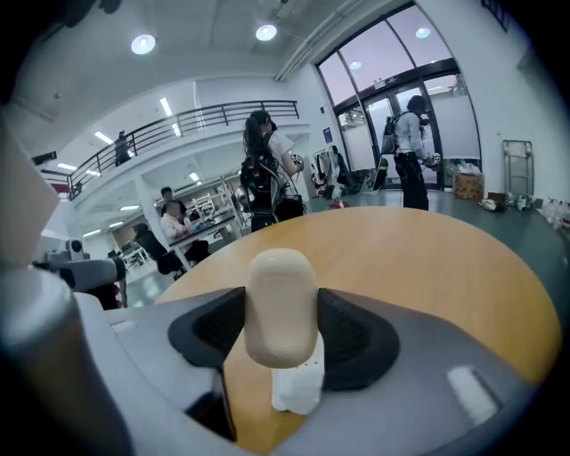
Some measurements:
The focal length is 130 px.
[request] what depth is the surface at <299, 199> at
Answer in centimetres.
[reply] 87.2 centimetres
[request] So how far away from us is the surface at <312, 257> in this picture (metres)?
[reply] 0.351 metres
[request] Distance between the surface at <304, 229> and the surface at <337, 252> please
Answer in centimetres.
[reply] 21.9 centimetres
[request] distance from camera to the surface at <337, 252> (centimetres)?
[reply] 33.1 centimetres
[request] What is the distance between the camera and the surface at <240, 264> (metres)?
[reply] 0.450 metres
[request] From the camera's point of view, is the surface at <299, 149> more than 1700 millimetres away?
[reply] Yes
